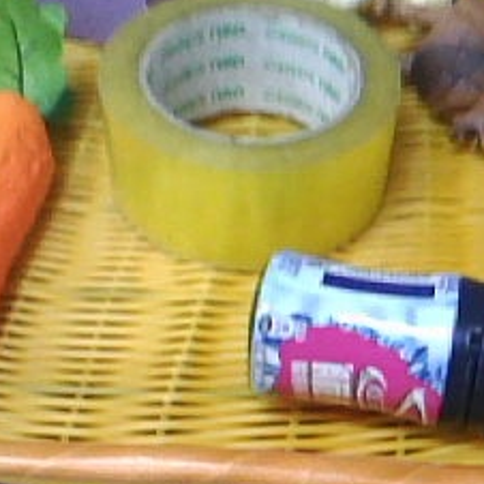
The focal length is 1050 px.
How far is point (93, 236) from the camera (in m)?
0.403
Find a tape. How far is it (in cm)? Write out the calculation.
Pixel: (225, 198)
Endpoints: (108, 129), (392, 129)
Apparent size = 392 - 108 = 284 px
True size ≈ 9.9 cm
Depth = focal length · true size / apparent size = 1050 · 9.9 / 284 = 36.6 cm
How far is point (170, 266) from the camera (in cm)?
39.2
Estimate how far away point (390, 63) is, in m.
0.391
